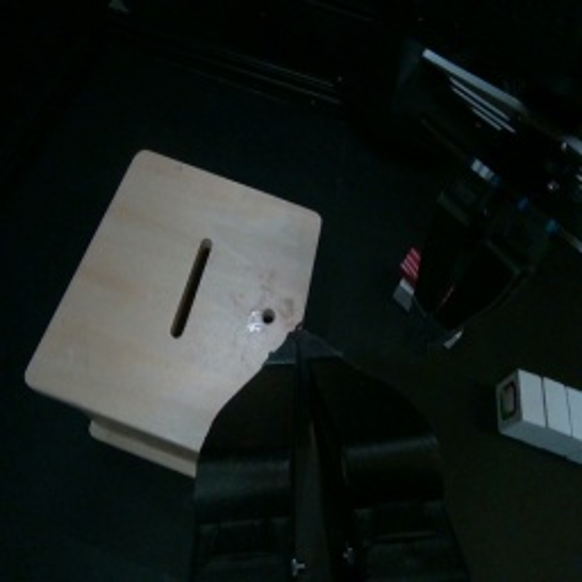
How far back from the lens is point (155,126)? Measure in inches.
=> 15.4 in
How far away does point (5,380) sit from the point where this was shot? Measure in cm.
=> 27.7 cm
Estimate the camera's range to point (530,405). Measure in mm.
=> 276 mm
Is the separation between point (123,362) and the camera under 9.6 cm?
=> no
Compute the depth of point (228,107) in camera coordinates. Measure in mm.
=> 414 mm
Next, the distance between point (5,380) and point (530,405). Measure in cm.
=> 41.2 cm
